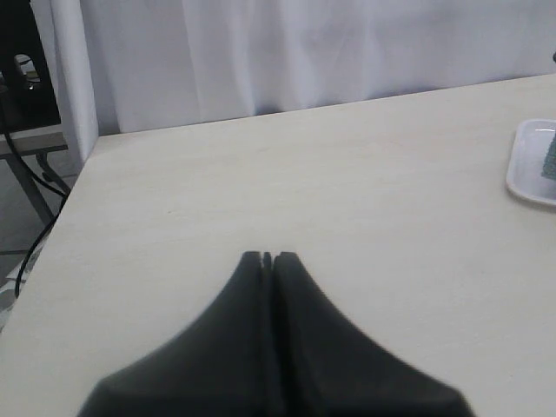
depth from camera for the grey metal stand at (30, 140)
709 mm
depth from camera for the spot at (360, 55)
679 mm
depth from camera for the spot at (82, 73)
591 mm
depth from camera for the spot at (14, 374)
330 mm
